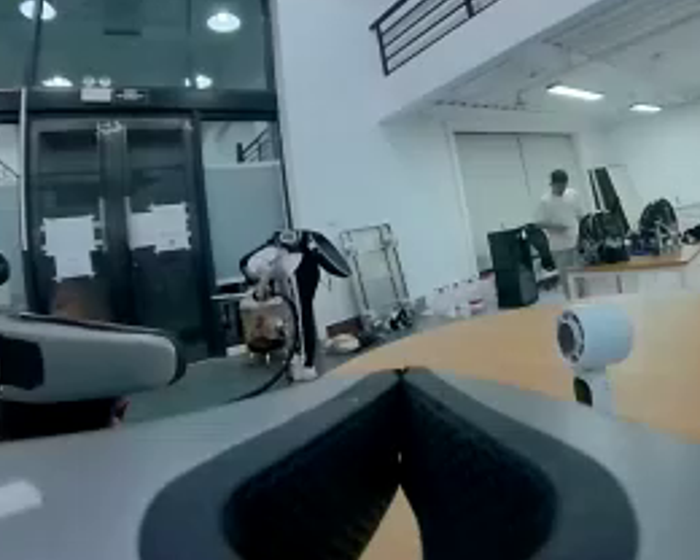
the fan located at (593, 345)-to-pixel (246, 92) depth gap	3.33 metres
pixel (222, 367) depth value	3.39 metres
